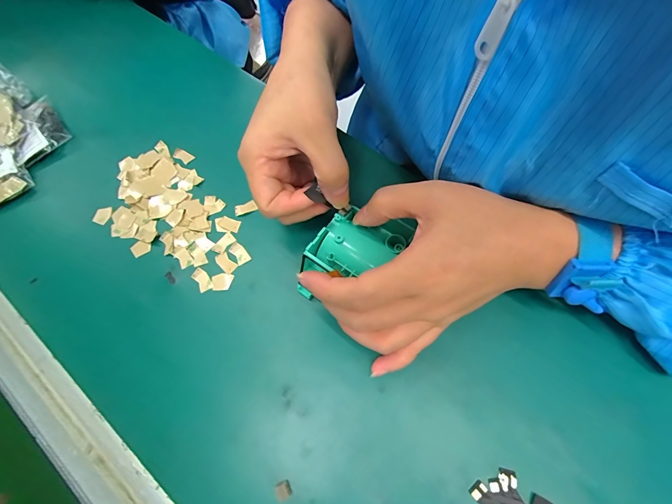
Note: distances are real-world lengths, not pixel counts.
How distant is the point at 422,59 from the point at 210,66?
0.48 m

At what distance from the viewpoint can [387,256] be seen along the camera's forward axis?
23.5 centimetres

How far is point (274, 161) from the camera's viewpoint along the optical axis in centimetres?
23.3

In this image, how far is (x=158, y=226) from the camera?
0.967ft

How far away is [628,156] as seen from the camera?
16.7cm

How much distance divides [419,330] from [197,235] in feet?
0.65

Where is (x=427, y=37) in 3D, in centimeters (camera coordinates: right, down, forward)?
(5.5, -12.8, 20.1)

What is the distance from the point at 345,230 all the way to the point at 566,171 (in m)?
0.14

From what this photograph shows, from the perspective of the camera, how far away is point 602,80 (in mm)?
163

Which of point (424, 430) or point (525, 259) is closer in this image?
point (525, 259)

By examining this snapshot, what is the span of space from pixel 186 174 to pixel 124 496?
253 mm

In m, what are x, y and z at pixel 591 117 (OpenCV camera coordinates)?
(0.131, -0.069, 0.172)

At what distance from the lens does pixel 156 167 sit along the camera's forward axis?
0.32m

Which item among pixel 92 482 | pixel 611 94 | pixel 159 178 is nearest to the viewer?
pixel 611 94

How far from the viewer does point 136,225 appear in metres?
0.30

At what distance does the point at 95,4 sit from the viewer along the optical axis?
426mm

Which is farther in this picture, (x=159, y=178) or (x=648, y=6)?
(x=159, y=178)

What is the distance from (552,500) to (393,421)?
103mm

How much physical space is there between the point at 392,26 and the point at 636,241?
193mm

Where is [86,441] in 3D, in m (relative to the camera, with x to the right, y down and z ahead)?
(-0.171, 0.130, 0.231)

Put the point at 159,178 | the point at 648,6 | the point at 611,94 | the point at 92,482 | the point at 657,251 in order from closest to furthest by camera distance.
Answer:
the point at 648,6
the point at 611,94
the point at 657,251
the point at 92,482
the point at 159,178

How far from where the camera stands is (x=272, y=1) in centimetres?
29.6
